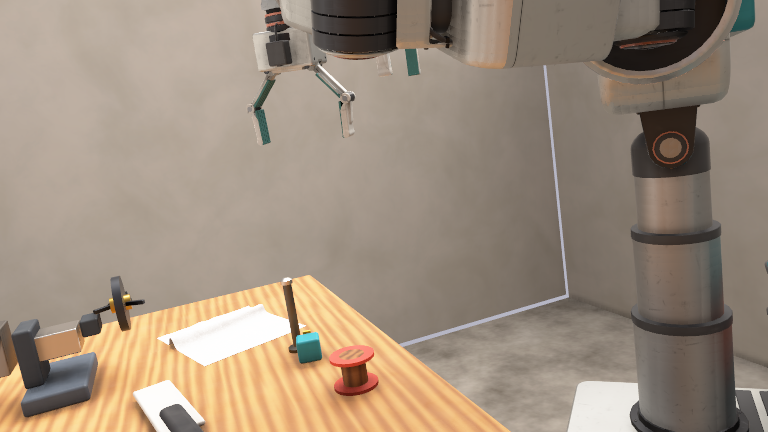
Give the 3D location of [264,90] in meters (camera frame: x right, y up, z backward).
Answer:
(-0.196, 0.206, -0.984)

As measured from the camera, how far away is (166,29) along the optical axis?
2.576m

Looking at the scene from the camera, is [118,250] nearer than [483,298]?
Yes

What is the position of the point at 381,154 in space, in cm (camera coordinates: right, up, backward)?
(-1.3, 30.8, -299.8)

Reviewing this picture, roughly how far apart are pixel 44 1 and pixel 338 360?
226.4 centimetres

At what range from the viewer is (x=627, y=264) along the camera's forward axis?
2.963m

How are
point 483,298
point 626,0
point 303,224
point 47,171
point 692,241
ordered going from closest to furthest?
point 626,0
point 692,241
point 47,171
point 303,224
point 483,298

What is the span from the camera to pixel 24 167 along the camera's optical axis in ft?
7.994

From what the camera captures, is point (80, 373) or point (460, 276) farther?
point (460, 276)

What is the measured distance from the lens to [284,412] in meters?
0.857

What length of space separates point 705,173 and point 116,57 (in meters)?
2.332

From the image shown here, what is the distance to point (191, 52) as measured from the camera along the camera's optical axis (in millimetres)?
2623

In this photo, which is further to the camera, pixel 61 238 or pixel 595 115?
pixel 595 115

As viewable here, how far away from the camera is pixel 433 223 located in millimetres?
3146

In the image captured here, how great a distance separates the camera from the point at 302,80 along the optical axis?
281.4 cm

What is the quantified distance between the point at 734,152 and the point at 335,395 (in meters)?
2.068

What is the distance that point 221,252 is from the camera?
9.057 feet

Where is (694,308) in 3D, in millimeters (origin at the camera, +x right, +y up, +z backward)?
(519, -155, -1001)

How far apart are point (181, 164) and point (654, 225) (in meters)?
2.144

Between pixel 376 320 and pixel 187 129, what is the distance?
1.314 m

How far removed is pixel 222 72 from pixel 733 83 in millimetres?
2084

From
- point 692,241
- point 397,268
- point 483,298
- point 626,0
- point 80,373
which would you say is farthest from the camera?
point 483,298

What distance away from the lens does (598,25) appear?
632 mm
